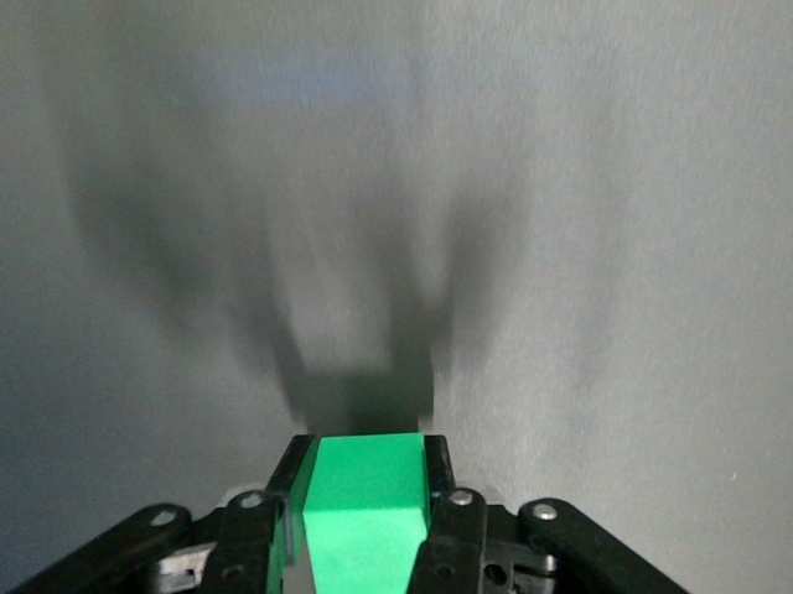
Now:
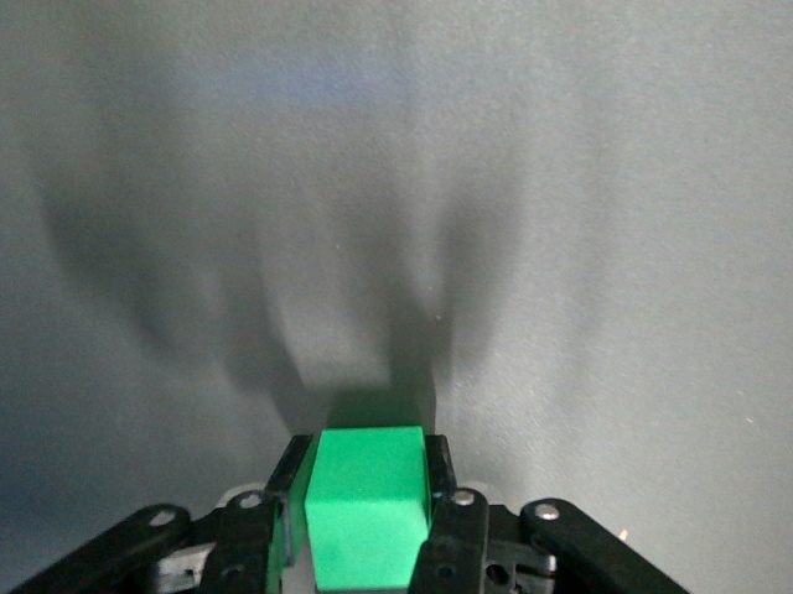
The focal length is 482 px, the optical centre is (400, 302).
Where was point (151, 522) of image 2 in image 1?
on the gripper
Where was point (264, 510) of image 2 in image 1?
on the gripper
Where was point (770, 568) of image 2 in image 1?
out of view
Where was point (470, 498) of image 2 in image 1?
on the gripper
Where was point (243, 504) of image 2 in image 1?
on the gripper
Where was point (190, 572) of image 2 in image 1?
on the gripper
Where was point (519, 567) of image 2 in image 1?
on the gripper
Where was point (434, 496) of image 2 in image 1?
on the gripper
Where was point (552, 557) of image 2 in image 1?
on the gripper
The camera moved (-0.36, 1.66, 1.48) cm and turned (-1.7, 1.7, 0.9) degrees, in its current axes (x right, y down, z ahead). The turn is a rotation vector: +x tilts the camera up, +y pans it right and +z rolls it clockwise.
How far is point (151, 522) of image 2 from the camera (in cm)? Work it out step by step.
Same point in image 1: it moves with the camera, so can't triangulate
Depth: about 10.6 cm
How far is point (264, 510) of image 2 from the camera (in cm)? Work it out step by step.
Same point in image 1: it moves with the camera, so can't triangulate
Depth: about 11.3 cm
